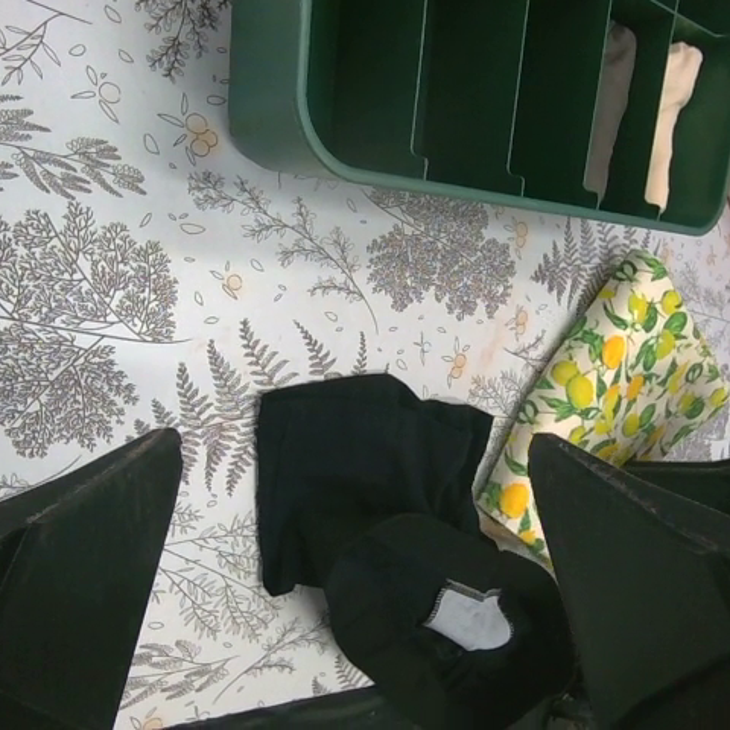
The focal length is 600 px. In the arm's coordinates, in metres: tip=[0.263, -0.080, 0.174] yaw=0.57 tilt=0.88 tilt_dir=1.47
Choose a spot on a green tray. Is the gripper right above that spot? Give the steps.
Green tray: pixel (437, 98)
Spot straight below the gripper: (153, 347)
Offset right in the image ≈ 0.151 m
Offset up in the image ≈ 0.121 m
Image right, in the arm's axes = (cos(yaw), sin(yaw)) = (cos(0.57), sin(0.57)) = (0.842, 0.540)
Image up, in the arm's axes = (-sin(yaw), cos(yaw)) = (-0.540, 0.842)
Move = offset right * image right + offset up * image up = 0.151 * (0.842, 0.540) + 0.121 * (-0.540, 0.842) = (0.062, 0.183) m
Target = tip + move = (0.263, -0.080) + (0.062, 0.183) = (0.325, 0.103) m
Length of the move = sqrt(0.062^2 + 0.183^2) = 0.193 m
Lined up (within 0.02 m)? 0.193 >= 0.02, so no
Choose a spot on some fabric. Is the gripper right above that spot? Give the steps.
Fabric: pixel (683, 67)
Spot straight below the gripper: (153, 347)
Offset right in the image ≈ 0.300 m
Offset up in the image ≈ 0.147 m
Image right, in the arm's axes = (cos(yaw), sin(yaw)) = (cos(0.57), sin(0.57)) = (0.842, 0.540)
Image up, in the arm's axes = (-sin(yaw), cos(yaw)) = (-0.540, 0.842)
Move = offset right * image right + offset up * image up = 0.300 * (0.842, 0.540) + 0.147 * (-0.540, 0.842) = (0.173, 0.286) m
Target = tip + move = (0.263, -0.080) + (0.173, 0.286) = (0.436, 0.206) m
Length of the move = sqrt(0.173^2 + 0.286^2) = 0.334 m
Lined up (within 0.02 m)? 0.334 >= 0.02, so no
